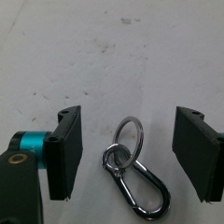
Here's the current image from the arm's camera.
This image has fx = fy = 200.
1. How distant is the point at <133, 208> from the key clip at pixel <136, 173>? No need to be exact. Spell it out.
Two centimetres
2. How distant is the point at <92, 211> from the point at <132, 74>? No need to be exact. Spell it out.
Ten centimetres
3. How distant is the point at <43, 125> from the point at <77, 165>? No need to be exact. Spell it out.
Six centimetres
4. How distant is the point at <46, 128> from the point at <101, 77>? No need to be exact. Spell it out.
Five centimetres
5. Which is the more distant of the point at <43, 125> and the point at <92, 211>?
The point at <43, 125>
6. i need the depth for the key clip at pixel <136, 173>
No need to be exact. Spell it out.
Twelve centimetres
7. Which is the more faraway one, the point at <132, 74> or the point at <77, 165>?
The point at <132, 74>
